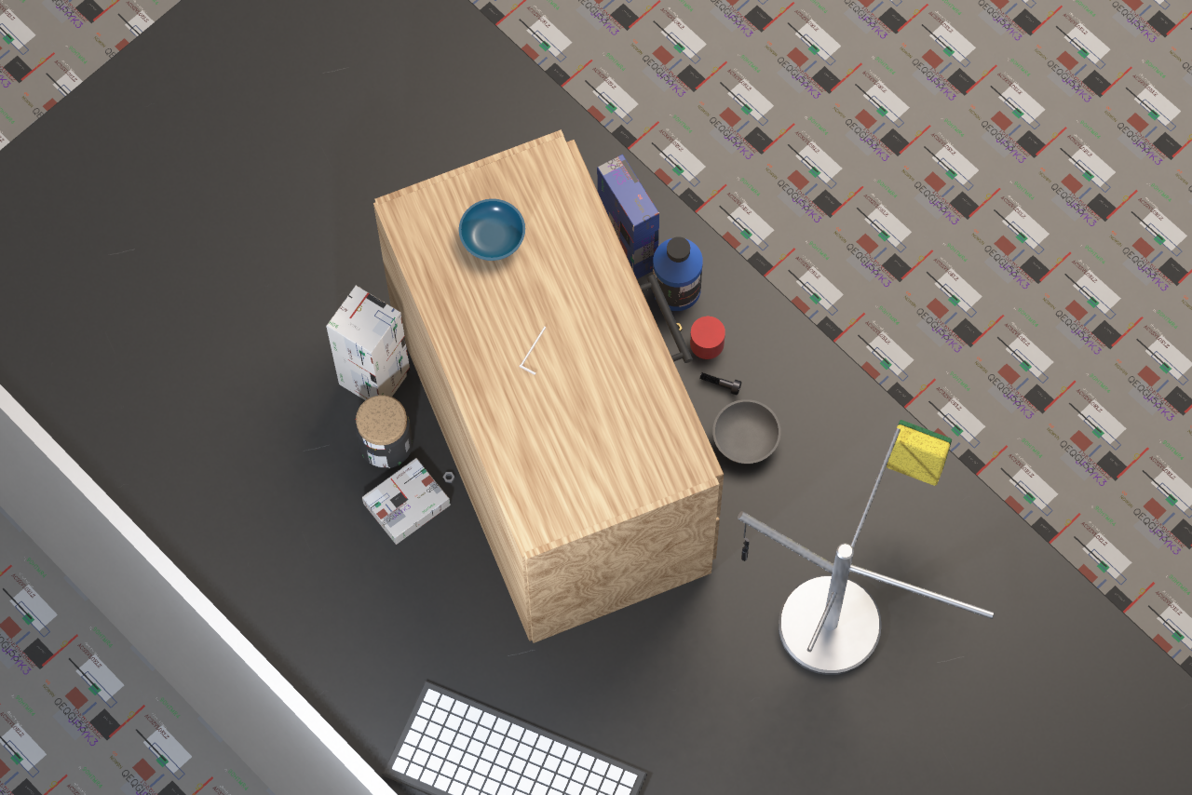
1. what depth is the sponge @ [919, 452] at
It's roughly 13.1 ft from the lens.
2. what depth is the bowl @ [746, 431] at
It's roughly 14.0 ft from the lens.
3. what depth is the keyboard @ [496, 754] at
It's roughly 13.4 ft from the lens.
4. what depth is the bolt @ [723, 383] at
It's roughly 14.0 ft from the lens.
